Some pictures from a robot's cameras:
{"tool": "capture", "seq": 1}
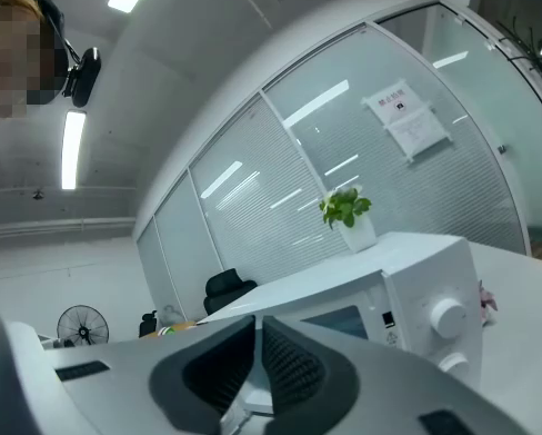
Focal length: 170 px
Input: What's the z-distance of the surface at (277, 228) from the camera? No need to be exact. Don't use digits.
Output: one hundred eighteen centimetres
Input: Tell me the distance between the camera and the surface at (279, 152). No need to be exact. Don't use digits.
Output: one hundred eighteen centimetres
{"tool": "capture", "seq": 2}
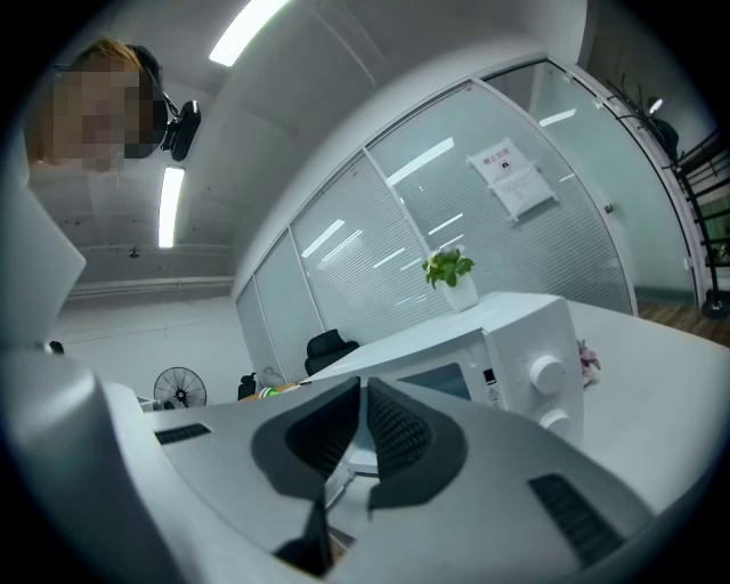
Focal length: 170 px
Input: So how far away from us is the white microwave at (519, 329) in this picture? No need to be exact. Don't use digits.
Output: fourteen centimetres
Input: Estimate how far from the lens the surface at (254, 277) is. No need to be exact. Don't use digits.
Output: two hundred thirteen centimetres
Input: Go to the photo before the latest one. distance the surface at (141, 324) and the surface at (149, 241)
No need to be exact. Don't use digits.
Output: one hundred thirty-four centimetres
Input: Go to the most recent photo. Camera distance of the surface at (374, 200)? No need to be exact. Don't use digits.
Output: one hundred seventeen centimetres
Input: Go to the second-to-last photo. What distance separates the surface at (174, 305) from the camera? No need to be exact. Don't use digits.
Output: one hundred eighty-eight centimetres
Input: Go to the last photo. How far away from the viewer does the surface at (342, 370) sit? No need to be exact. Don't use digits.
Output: thirty centimetres
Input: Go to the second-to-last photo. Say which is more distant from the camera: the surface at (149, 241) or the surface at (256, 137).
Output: the surface at (149, 241)
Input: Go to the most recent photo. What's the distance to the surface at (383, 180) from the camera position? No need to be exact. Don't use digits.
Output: one hundred twelve centimetres
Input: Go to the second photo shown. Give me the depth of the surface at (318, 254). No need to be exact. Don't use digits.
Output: one hundred forty-eight centimetres
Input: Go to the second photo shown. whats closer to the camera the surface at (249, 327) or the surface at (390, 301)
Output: the surface at (390, 301)
